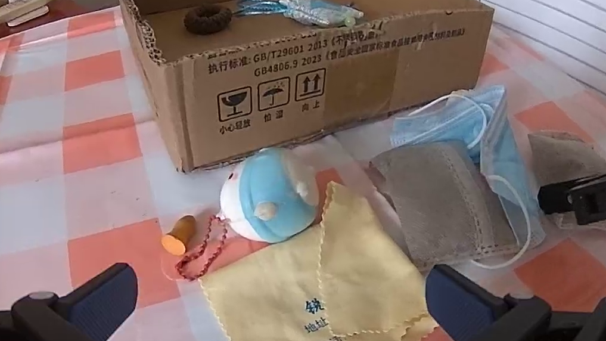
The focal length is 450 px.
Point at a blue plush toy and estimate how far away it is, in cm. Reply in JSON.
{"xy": [272, 196], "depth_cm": 20.5}
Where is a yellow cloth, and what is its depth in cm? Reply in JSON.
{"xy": [274, 315], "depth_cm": 19.9}
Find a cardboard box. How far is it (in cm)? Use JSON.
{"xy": [268, 80], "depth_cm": 24.9}
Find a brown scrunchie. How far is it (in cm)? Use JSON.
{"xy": [208, 19], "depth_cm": 38.1}
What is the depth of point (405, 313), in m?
0.19
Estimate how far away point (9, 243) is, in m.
0.22
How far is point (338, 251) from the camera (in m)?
0.22
